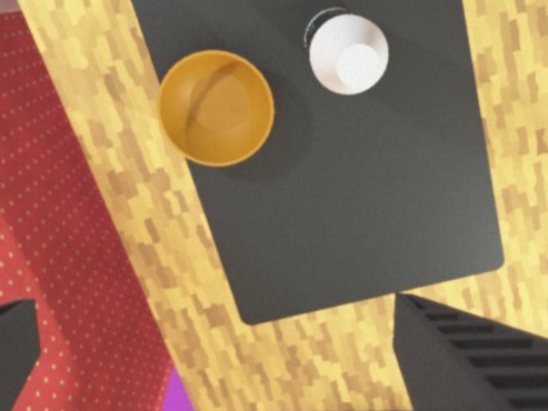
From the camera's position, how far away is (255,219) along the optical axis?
0.638 meters

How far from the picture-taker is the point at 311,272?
66.3cm

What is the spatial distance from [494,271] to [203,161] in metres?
0.356

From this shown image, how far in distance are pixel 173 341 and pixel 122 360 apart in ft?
1.367

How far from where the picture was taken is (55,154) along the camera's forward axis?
3.315ft

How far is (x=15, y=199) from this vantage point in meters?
0.850

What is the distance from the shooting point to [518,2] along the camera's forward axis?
54.9 centimetres

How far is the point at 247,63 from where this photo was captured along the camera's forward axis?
0.531 m

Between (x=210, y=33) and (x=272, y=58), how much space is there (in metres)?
0.067

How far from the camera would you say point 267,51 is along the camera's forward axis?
1.866ft

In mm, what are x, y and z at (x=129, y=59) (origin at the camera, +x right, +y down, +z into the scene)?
(-149, -150, 574)

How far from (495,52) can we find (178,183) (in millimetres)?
357

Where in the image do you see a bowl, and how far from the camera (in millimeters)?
[215, 108], 587 millimeters

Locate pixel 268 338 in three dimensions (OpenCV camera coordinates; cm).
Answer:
(-0.7, 16.1, 69.8)

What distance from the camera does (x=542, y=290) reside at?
2.192 feet

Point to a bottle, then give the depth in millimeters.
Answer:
[350, 58], 391 millimeters
